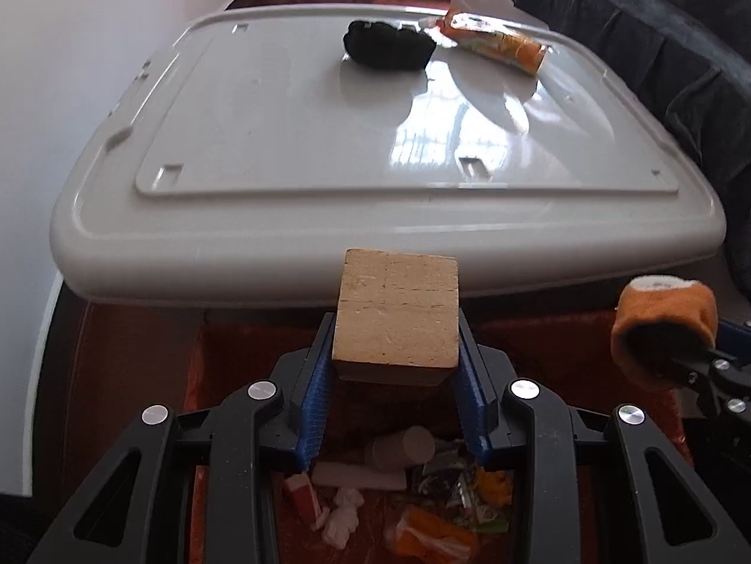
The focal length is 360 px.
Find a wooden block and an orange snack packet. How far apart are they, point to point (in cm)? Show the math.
Wooden block: pixel (397, 311), depth ~ 10.1 cm
Orange snack packet: pixel (485, 36), depth ~ 37.6 cm
Gap across the image ~ 27.9 cm
Depth gap = 37.6 - 10.1 = 27.5 cm
Total distance = sqrt(gap across the image**2 + depth gap**2) = sqrt(27.9**2 + 27.5**2) = 39.2 cm
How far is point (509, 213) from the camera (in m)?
0.241
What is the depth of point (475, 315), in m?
0.240
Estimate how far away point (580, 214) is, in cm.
25.1
